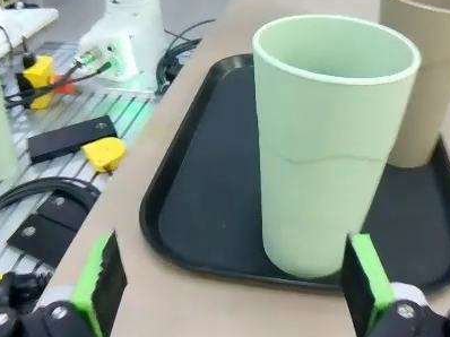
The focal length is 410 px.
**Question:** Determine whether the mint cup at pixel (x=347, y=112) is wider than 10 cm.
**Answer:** no

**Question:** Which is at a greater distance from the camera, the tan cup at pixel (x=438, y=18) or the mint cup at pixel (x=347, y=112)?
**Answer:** the tan cup

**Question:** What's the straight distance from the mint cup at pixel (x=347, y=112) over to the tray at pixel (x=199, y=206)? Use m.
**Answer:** 0.184 m

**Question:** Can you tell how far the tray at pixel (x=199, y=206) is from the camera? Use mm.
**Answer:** 331 mm

